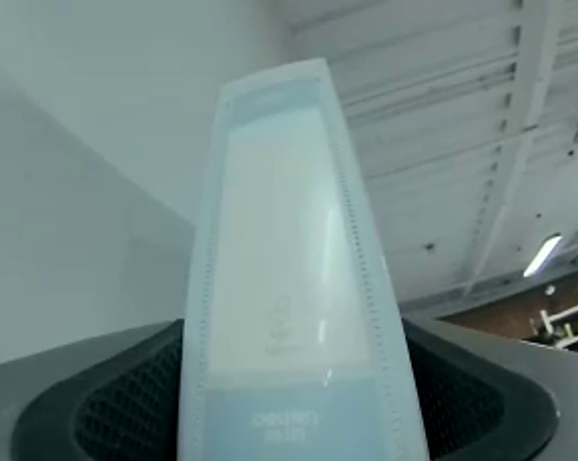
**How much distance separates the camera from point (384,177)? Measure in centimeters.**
Point (384,177) appears at a camera distance of 219.2 centimeters.

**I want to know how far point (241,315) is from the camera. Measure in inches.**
The camera sees point (241,315) at a depth of 3.4 inches.

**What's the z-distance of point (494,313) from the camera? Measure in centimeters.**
Along the camera's viewing axis, point (494,313) is 425.0 centimeters out.

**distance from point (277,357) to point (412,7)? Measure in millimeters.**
The distance of point (277,357) from point (412,7) is about 1631 millimeters.

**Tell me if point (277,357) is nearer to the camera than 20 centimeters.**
Yes

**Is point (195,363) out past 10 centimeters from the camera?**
No

